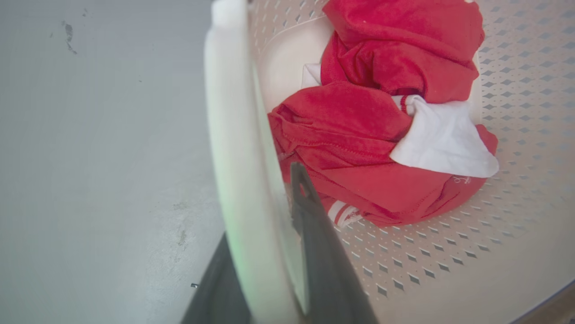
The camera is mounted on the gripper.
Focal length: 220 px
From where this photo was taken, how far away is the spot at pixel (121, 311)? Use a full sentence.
Looking through the camera, the spot at pixel (121, 311) is about 29.5 centimeters away.
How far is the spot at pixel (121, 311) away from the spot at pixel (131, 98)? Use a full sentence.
In the real scene, the spot at pixel (121, 311) and the spot at pixel (131, 98) are separated by 29.5 centimeters, point to point.
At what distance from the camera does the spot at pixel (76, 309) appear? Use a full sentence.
In this image, the depth of the spot at pixel (76, 309) is roughly 28.5 centimeters.
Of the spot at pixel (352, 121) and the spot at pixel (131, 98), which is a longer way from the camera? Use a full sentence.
Comparing the spot at pixel (352, 121) with the spot at pixel (131, 98), the object at greater depth is the spot at pixel (131, 98).
